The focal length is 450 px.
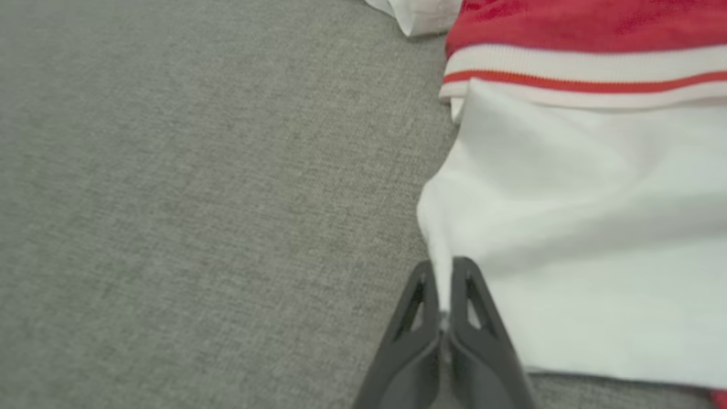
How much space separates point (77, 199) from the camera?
154mm

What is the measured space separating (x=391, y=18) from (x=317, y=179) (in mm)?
94

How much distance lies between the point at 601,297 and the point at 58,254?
147 mm

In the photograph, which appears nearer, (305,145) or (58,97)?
(305,145)

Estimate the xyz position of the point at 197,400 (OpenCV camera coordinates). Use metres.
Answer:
(-0.037, 0.044, 0.103)

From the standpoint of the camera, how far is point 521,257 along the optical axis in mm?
100

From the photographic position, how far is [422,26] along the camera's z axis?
0.581ft

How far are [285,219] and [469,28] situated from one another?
84 millimetres

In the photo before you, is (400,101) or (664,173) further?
(400,101)

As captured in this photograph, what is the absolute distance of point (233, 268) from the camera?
0.12 meters

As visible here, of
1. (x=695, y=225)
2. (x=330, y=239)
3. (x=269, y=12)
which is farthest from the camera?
(x=269, y=12)

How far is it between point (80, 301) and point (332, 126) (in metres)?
0.09

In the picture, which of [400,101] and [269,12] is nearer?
[400,101]

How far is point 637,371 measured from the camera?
8.3 centimetres

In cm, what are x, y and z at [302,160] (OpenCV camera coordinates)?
(-1.8, -1.3, 14.5)

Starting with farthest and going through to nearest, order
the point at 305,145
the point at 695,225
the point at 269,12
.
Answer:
the point at 269,12 > the point at 305,145 > the point at 695,225

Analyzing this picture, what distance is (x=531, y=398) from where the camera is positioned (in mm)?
62

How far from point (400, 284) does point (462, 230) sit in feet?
0.07

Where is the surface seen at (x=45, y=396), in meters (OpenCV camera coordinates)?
(-0.075, 0.046, 0.113)

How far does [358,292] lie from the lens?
0.11 meters

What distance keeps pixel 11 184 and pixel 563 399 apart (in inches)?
7.19

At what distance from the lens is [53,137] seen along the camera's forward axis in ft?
0.58

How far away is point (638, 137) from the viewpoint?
4.26 inches
